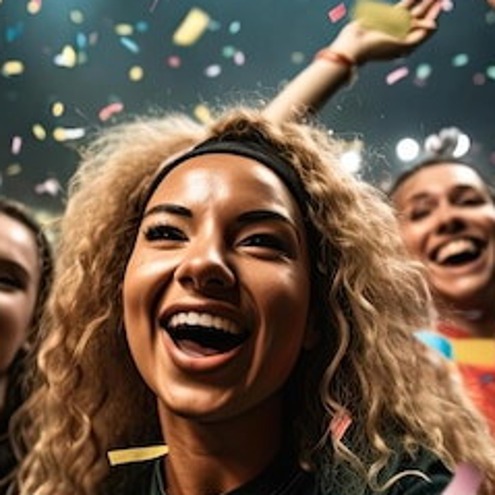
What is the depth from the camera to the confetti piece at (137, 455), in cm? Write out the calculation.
Opposite edges: (107, 459), (167, 450)
True size across the line of sight ≈ 4.7 cm
Size in pixels = √((167 − 107)² + (459 − 450)²) = 61 px
Focal length ≈ 800 px
Depth = focal length × true size / size in pixels = 800 × 4.7 / 61 = 61.6 cm
